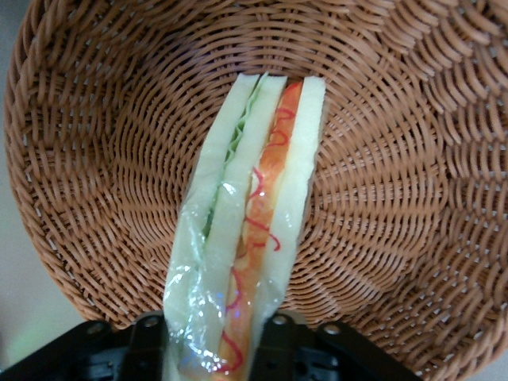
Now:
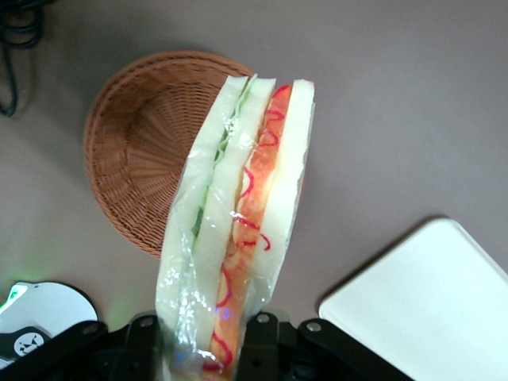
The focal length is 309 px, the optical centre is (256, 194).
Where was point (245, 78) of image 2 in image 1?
moved
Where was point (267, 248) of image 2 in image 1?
moved
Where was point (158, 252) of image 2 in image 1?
hidden
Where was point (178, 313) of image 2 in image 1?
moved
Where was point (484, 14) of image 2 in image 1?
out of view
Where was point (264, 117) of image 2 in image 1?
moved
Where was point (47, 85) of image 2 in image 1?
out of view
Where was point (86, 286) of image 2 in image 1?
out of view
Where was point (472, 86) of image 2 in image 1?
out of view
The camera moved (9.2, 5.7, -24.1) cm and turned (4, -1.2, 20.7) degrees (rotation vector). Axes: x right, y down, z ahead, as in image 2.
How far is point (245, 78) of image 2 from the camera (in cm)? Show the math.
Match in image 1: it moved, so can't triangulate
Depth ~ 16.5 cm
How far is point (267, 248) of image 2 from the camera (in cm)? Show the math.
Match in image 1: it moved, so can't triangulate
Depth ~ 12.5 cm
